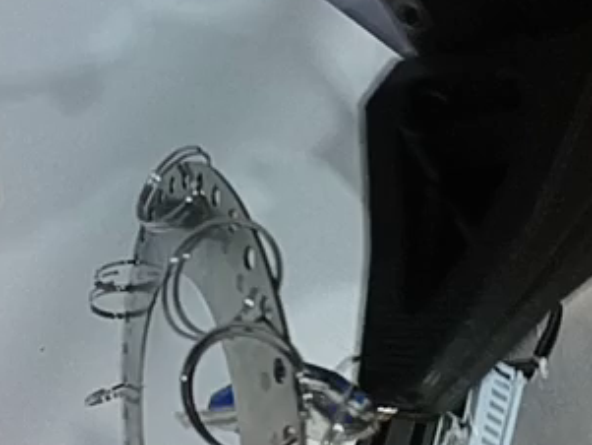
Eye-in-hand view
Q1. What is the depth value of pixel (547, 207)? [meters]
A1. 0.110 m

Q2. Please estimate how far pixel (20, 0) lies from pixel (258, 121). [meters]
A2. 0.208 m

Q3. Compare the depth of pixel (258, 121) and pixel (124, 300); which is closer to the camera?
A3. Pixel (124, 300)

Q4. Which is the far one, pixel (61, 284) or pixel (478, 404)?
A4. Pixel (478, 404)

Q5. Depth reading at pixel (20, 0)? [meters]
A5. 0.460 m

